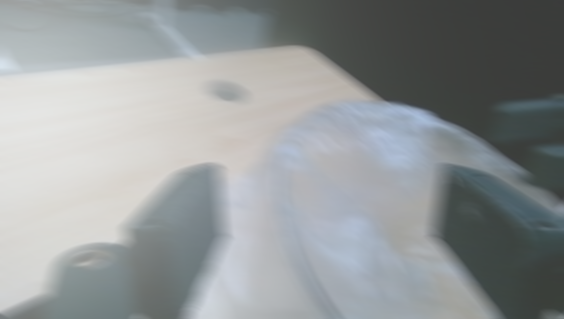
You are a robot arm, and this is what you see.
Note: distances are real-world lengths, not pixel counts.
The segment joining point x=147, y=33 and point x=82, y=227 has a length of 1792 mm.
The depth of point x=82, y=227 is 256 mm.
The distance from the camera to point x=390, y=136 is 193 mm.
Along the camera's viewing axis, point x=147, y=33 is 1799 mm out.
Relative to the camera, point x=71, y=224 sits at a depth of 256 mm.
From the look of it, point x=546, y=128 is 204 mm from the camera.
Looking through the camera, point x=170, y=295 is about 70 mm away.
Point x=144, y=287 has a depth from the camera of 68 mm.
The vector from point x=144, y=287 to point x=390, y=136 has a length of 160 mm.
